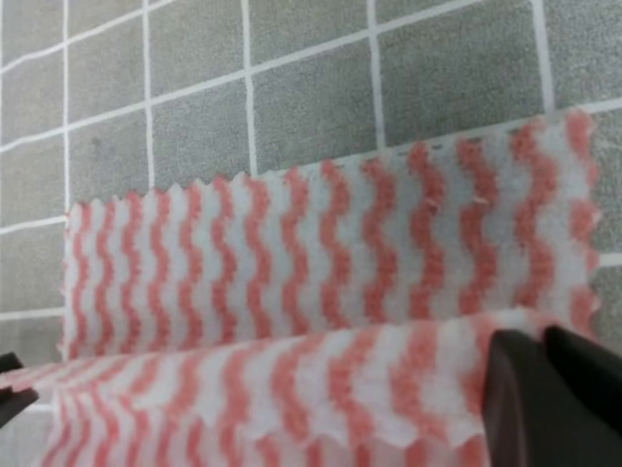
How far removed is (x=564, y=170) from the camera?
0.501 feet

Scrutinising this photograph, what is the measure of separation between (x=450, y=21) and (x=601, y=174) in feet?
0.202

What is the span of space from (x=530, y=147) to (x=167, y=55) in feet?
0.459

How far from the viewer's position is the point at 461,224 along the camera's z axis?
165mm

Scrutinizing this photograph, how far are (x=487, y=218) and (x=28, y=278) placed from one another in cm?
19.5

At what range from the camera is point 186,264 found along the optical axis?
213 mm

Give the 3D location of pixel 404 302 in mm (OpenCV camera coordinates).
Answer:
(30, 15, 171)

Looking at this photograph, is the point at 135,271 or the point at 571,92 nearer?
the point at 571,92

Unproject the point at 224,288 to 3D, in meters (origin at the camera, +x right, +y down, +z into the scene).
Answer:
(-0.026, 0.013, 0.204)

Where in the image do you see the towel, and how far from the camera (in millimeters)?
(321, 253), 187 millimeters

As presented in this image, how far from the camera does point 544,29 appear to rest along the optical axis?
0.160 m

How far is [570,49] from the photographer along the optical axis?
0.156 meters

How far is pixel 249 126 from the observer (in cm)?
20.7

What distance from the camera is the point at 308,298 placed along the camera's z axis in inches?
7.37

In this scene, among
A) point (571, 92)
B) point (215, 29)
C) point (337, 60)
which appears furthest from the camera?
point (215, 29)

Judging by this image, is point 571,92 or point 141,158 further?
point 141,158

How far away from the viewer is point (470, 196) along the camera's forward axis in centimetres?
16.5
